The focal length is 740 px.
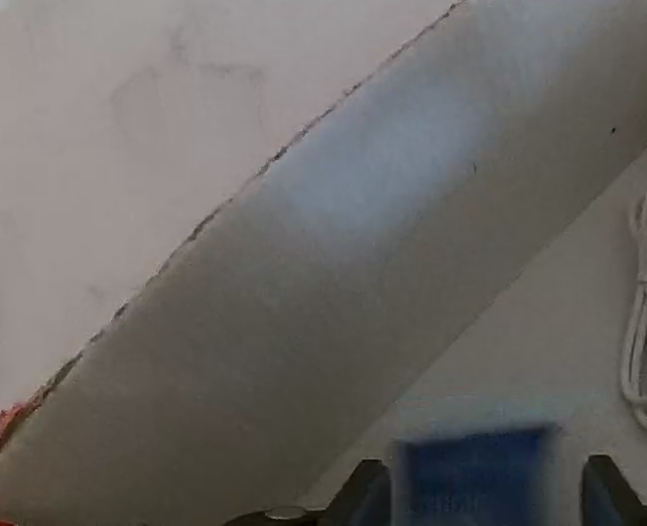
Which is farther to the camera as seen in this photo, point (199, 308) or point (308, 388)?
point (308, 388)

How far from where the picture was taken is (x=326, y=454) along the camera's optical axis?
20.9cm

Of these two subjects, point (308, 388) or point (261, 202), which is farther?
point (308, 388)

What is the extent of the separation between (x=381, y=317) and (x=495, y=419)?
5.2 cm

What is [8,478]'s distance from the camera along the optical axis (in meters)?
0.13

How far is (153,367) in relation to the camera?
0.14m

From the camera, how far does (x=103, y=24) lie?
363mm

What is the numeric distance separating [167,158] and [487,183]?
0.535 feet

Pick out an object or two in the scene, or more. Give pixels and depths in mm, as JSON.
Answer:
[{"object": "white table", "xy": [28, 156], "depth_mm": 336}, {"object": "open cardboard box", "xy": [452, 156], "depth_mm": 165}]

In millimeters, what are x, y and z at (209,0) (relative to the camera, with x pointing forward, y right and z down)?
(343, -59, -125)

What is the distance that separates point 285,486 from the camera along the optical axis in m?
0.20

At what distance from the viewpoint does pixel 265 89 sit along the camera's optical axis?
30.2 centimetres

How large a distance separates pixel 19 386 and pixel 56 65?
0.17 meters

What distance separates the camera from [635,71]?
7.60 inches

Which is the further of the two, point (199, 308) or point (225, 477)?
point (225, 477)

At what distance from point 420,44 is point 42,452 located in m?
0.10

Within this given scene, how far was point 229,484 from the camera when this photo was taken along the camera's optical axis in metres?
0.18

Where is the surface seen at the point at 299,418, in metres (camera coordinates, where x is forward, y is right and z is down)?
(0.187, -0.007, 0.039)
